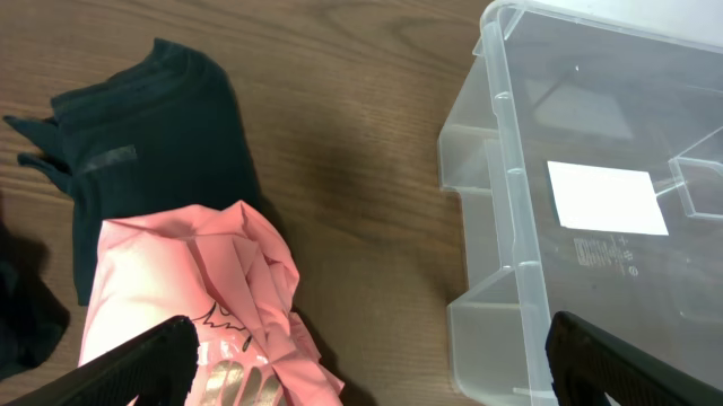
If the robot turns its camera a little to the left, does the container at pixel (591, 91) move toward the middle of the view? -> No
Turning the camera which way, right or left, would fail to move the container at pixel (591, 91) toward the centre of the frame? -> Left
